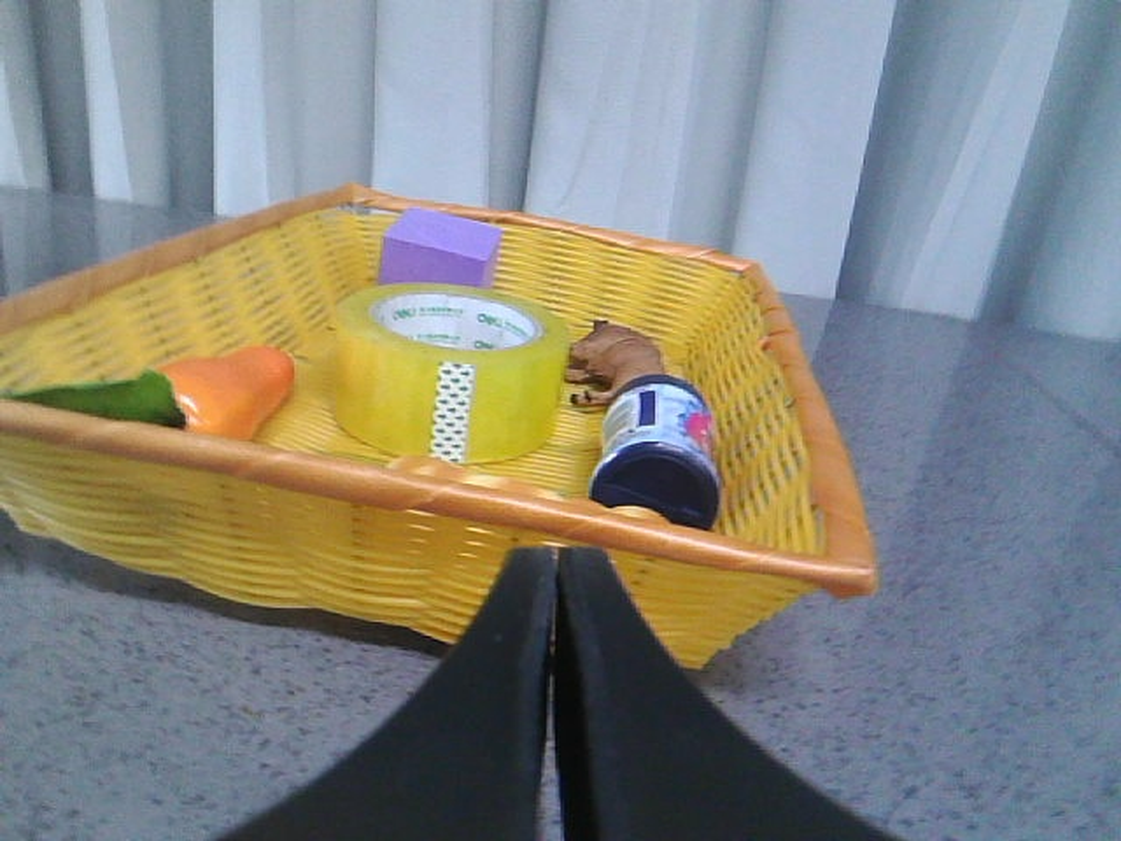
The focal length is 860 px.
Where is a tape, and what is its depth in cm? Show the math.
Location: (449, 372)
Edges: (335, 373), (563, 373)
Span in the image = 563 - 335 = 228 px
Actual span ≈ 10.1 cm
Depth = focal length · actual span / span in the image = 860 · 10.1 / 228 = 38.1 cm
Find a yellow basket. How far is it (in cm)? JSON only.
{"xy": [293, 517], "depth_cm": 23.3}
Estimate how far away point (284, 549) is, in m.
0.245
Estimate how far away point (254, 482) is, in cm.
22.7
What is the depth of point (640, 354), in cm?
46.3
